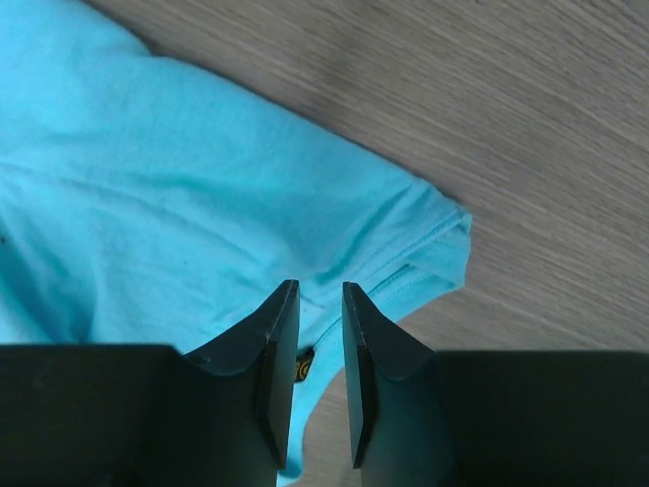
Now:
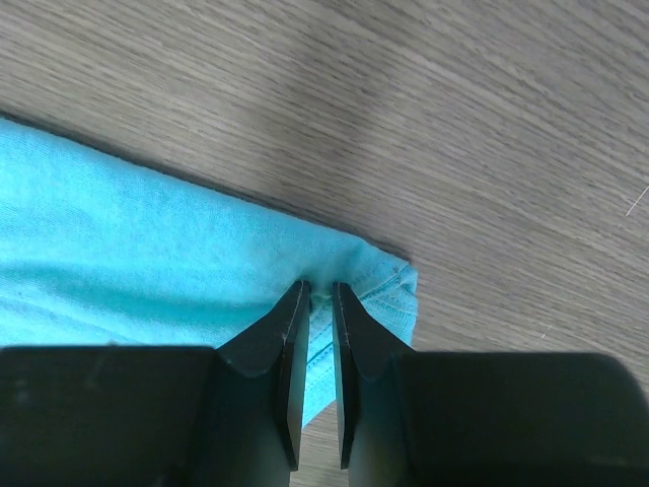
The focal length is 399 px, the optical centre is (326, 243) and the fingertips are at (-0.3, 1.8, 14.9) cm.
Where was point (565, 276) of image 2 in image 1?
[627, 180]
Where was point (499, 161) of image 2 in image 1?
[578, 68]
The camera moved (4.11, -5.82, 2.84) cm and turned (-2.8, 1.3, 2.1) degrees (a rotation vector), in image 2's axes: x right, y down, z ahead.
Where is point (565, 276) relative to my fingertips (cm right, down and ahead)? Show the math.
Same point in image 1: (627, 180)
Lens distortion: small
Corrected for the turn = (627, 180) rotated by (2.8, -1.3, -2.1) degrees = (613, 150)
Shift in y = 150 - 276 = -126 px
Pixels from centre = 150 - 243 = -93 px
Depth = (focal length * move down - pixels from centre * move ahead) / shift = (399 * (-5.82) - (-93) * 2.84) / (-126) = (-2322.18 - (-264.12)) / (-126) = -2058.06 / (-126) = 16.3 cm
Right of the camera = (x - centre x) * depth / focal length = (565 - 326) * 16.3 / 399 = 9.8 cm
Down from the camera = (y - centre y) * depth / focal length = (276 - 243) * 16.3 / 399 = 1.3 cm
From the fingertips = (right, down, depth) - fingertips = (9.8, 1.3, 16.3) - (-0.3, 1.8, 14.9) = (10.1, -0.5, 1.4) cm
If I closed now, would that point be between the fingertips? no
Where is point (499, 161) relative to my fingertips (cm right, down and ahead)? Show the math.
Same point in image 1: (578, 68)
Lens distortion: small
Corrected for the turn = (578, 68) rotated by (2.8, -1.3, -2.1) degrees = (564, 38)
Shift in y = 38 - 161 = -123 px
Pixels from centre = 38 - 243 = -205 px
Depth = (focal length * move down - pixels from centre * move ahead) / shift = (399 * (-5.82) - (-205) * 2.84) / (-123) = (-2322.18 - (-582.2)) / (-123) = -1739.98 / (-123) = 14.1 cm
Right of the camera = (x - centre x) * depth / focal length = (499 - 326) * 14.1 / 399 = 6.1 cm
Down from the camera = (y - centre y) * depth / focal length = (161 - 243) * 14.1 / 399 = -2.9 cm
From the fingertips = (right, down, depth) - fingertips = (6.1, -2.9, 14.1) - (-0.3, 1.8, 14.9) = (6.4, -4.7, -0.8) cm
If I closed now, would that point be between the fingertips? no
